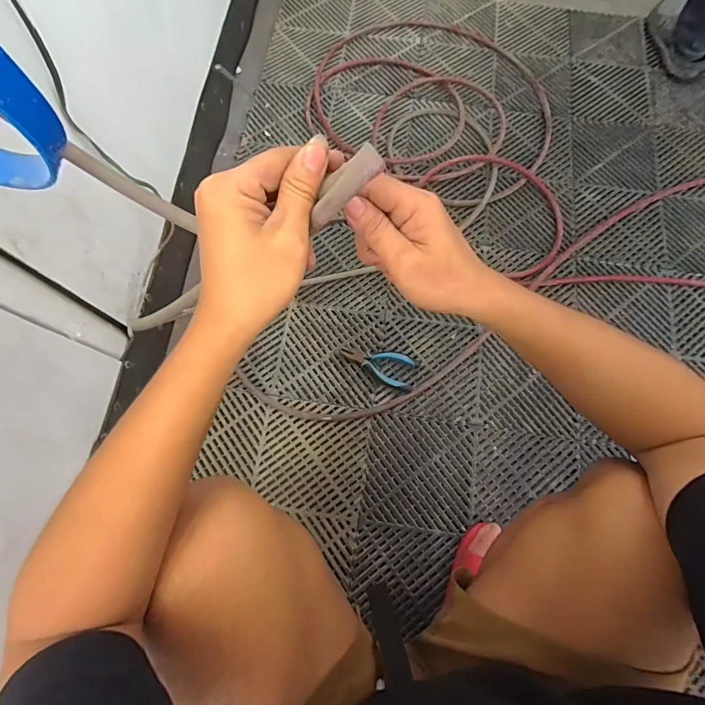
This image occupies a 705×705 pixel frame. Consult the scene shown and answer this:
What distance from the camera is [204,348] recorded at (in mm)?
234

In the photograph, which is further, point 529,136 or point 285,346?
point 529,136

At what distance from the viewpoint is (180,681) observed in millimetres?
276

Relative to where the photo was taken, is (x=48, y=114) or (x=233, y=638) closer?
(x=48, y=114)

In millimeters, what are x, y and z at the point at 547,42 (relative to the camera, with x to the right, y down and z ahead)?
(538, -855, 1057)

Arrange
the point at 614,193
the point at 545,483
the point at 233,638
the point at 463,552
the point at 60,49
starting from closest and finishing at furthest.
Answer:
the point at 233,638 → the point at 60,49 → the point at 463,552 → the point at 545,483 → the point at 614,193

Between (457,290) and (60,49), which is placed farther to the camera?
(60,49)

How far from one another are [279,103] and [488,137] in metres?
0.53

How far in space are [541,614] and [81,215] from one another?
2.326 ft

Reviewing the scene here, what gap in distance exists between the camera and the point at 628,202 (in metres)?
0.92

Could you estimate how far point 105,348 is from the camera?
611 mm

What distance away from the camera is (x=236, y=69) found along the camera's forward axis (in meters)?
1.03

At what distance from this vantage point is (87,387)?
1.905ft

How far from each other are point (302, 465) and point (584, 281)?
2.356 feet

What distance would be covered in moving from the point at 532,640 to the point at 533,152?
100.9 cm

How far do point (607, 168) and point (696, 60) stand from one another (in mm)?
411

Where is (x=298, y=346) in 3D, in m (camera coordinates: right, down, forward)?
(-0.111, -0.013, 0.789)

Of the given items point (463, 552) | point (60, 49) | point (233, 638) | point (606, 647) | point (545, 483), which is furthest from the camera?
point (545, 483)

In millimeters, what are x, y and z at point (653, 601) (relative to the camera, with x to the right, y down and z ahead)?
(232, 192, 296)

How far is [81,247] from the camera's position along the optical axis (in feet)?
1.76

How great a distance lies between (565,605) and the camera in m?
0.33

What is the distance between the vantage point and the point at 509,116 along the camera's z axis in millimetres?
986

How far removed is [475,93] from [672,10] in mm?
620
